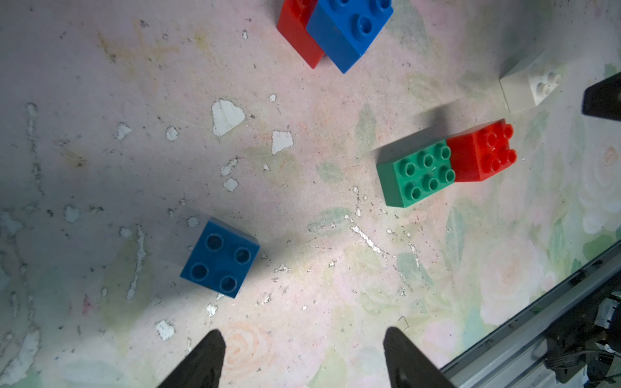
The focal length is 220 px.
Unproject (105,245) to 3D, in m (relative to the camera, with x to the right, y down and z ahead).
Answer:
(-0.107, 0.019, 0.117)

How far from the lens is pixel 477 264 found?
0.676ft

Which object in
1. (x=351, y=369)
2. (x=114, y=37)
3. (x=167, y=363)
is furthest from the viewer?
(x=351, y=369)

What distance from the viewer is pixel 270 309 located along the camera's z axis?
149 mm

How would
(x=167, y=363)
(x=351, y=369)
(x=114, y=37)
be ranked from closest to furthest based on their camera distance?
1. (x=114, y=37)
2. (x=167, y=363)
3. (x=351, y=369)

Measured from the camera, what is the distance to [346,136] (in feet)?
0.501

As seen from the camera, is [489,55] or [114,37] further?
[489,55]

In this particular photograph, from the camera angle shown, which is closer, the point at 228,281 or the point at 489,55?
the point at 228,281

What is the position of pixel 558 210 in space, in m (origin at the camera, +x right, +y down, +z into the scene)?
(0.279, 0.002, 0.237)

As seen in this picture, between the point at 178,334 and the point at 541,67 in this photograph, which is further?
the point at 541,67

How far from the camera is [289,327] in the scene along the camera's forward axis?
0.154m

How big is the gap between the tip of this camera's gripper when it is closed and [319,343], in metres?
0.081

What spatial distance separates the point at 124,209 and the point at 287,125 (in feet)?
0.336

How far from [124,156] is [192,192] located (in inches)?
1.45

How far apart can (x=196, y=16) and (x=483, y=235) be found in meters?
0.272

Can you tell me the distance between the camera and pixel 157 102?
11.8 centimetres

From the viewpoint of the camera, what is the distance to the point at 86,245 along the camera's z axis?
11.5 cm

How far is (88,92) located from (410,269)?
9.22 inches

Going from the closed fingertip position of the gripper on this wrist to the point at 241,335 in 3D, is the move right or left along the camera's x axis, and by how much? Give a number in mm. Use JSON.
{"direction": "left", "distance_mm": 41}

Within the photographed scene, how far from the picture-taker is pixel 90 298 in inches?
4.62

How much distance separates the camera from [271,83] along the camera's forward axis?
134mm

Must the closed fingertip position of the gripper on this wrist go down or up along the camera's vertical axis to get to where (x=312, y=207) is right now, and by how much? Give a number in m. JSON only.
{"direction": "up", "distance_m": 0.050}

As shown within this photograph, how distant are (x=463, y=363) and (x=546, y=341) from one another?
0.129 m

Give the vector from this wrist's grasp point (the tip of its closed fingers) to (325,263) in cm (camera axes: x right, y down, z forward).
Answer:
(1.5, -1.2, 6.2)

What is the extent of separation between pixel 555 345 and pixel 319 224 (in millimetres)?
325

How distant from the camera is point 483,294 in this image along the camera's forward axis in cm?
21.3

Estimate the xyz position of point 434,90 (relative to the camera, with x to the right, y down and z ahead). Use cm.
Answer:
(10.3, -8.7, 17.1)
